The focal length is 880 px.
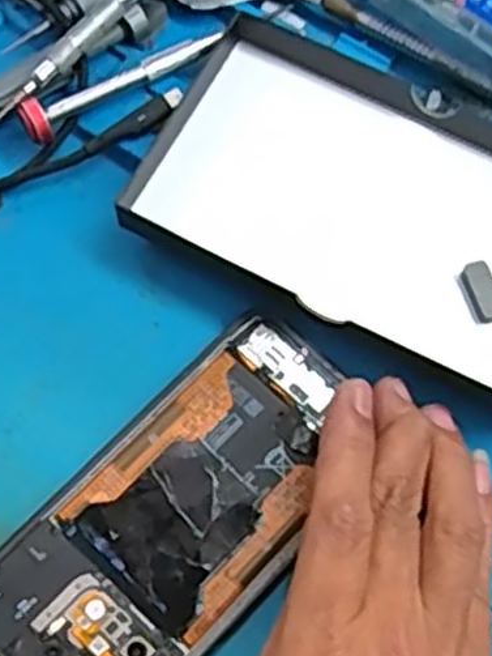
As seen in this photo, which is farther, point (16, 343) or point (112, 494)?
point (16, 343)

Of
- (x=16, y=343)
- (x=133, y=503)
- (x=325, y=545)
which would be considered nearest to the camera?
(x=325, y=545)

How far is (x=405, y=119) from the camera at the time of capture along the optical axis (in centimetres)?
36.9

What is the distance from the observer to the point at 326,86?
375mm

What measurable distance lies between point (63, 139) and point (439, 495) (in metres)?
0.205

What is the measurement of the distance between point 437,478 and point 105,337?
0.454 feet

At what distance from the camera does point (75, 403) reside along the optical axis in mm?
336

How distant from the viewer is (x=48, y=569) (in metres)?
0.302

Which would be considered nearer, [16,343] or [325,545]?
[325,545]

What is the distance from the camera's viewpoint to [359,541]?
270mm

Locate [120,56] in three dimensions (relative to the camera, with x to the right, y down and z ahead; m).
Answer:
(-0.053, -0.113, 0.384)

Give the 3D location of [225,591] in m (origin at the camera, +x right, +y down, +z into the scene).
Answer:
(-0.007, 0.091, 0.300)

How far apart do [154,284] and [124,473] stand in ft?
0.259

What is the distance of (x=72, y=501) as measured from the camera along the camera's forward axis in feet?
1.020

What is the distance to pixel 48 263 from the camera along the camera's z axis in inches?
14.04

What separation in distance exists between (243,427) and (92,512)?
6.2 centimetres

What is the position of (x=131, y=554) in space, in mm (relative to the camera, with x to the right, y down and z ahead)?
(-40, 79, 302)

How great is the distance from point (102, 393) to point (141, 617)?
0.086 meters

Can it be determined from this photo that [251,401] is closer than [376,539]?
No

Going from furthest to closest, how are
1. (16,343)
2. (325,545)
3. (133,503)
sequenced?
(16,343)
(133,503)
(325,545)

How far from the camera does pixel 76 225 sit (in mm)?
361

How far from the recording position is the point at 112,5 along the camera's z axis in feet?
1.218

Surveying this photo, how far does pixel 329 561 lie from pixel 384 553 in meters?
0.021
